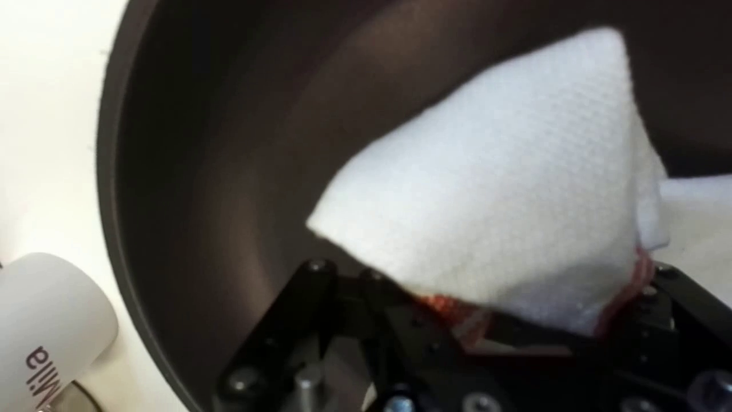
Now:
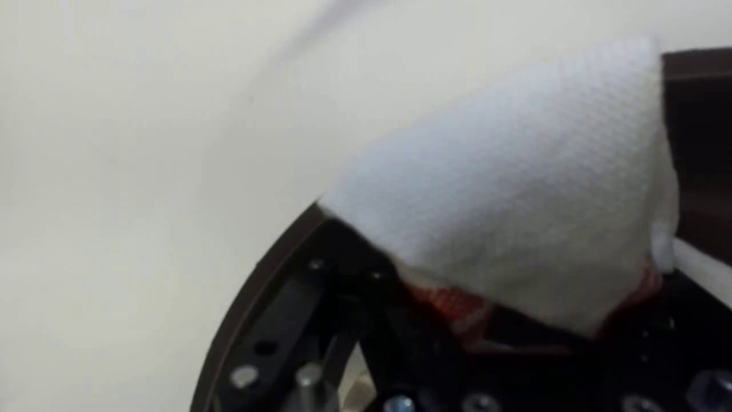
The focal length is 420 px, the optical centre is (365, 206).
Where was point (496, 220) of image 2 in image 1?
moved
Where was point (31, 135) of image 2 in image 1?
out of view
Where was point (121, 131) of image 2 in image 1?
out of view
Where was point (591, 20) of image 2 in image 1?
out of view
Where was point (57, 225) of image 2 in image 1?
out of view
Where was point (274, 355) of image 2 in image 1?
on the gripper
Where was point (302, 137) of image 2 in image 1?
out of view
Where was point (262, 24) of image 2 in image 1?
out of view
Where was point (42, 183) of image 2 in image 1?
out of view
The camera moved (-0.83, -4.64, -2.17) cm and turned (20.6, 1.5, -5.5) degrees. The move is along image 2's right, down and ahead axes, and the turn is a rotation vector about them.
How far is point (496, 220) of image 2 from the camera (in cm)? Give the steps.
Same point in image 1: it moved, so can't triangulate
Depth by eye ≈ 10.9 cm
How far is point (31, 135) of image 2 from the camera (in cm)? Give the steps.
Same point in image 1: out of view, so can't triangulate
Depth by eye ≈ 23.4 cm
